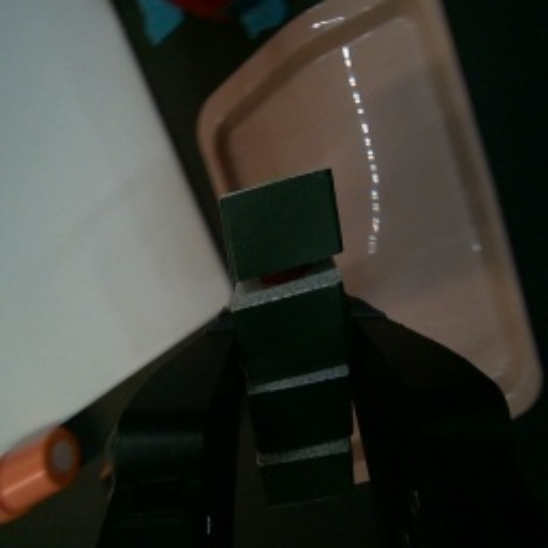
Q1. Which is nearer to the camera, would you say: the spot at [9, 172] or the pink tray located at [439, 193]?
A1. the pink tray located at [439, 193]

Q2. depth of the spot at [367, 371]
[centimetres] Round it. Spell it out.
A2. ten centimetres

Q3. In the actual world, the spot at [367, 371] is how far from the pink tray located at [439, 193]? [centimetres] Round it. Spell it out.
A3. fifteen centimetres

